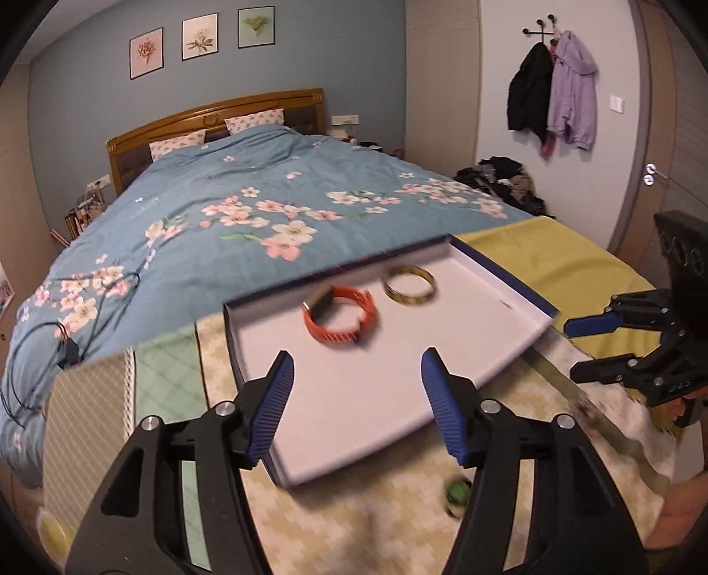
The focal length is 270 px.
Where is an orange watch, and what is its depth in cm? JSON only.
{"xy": [321, 302], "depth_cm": 26.2}
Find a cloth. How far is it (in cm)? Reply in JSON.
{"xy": [529, 88], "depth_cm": 102.5}
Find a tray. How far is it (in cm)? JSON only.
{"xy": [355, 398], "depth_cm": 20.1}
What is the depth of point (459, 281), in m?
0.32
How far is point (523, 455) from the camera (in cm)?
5.8
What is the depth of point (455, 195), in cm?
83.7
